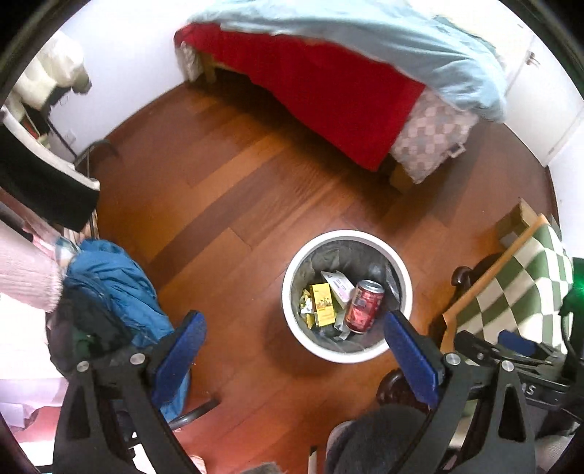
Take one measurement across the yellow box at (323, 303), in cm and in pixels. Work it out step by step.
Physical span ~ 10.2 cm
Opposite edges: (320, 283), (326, 324)
Apparent span = sqrt((326 - 320)**2 + (324 - 283)**2) = 41 px
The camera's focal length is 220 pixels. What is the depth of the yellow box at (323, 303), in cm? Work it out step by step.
Depth = focal length * physical span / apparent span = 220 * 10.2 / 41 = 54.7 cm
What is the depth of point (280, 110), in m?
0.984
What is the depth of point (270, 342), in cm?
60.9
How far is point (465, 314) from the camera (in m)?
0.456
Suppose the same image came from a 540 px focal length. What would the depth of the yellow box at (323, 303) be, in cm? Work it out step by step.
Depth = focal length * physical span / apparent span = 540 * 10.2 / 41 = 134.3 cm
